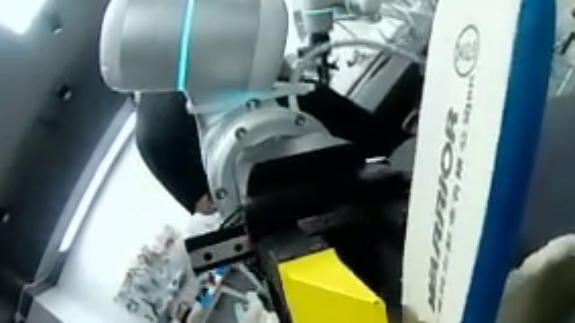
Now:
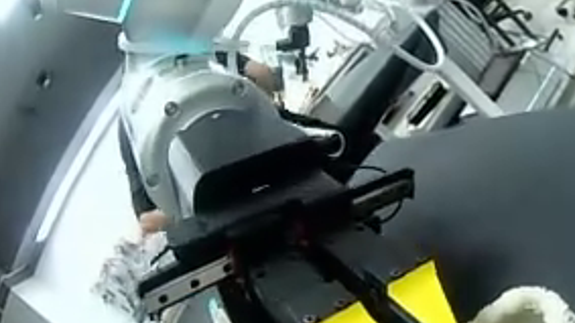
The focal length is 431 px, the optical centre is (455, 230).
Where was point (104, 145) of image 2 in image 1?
[125, 157]
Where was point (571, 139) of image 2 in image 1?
out of view
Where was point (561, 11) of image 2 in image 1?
out of view
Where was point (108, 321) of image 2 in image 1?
out of view
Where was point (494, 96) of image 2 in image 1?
hidden
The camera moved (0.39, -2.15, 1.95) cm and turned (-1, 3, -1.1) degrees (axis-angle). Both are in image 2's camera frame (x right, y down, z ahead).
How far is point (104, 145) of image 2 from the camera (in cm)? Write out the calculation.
In image 1: (125, 157)
Lens distortion: too large to triangulate
Depth ≈ 334.8 cm
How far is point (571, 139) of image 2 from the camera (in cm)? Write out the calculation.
In image 1: out of view, so can't triangulate
Depth ≈ 26.1 cm
